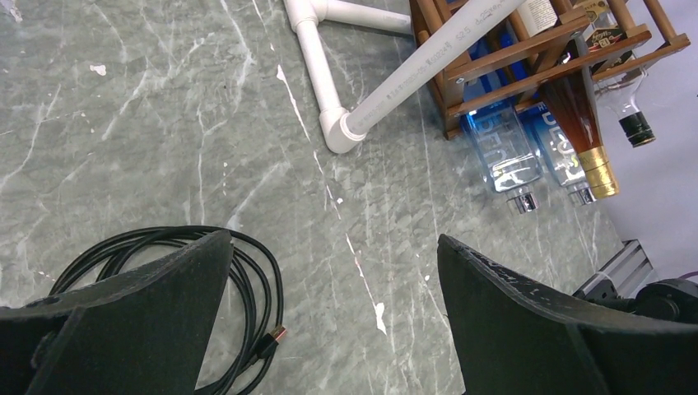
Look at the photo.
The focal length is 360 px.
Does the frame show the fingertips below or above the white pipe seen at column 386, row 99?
Below.
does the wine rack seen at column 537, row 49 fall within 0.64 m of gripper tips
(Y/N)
Y.
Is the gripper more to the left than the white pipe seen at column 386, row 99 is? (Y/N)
Y.
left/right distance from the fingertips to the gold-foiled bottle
Right: 0.278 m.
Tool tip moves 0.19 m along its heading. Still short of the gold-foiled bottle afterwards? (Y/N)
Y.
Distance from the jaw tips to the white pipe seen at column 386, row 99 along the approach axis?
0.194 m.
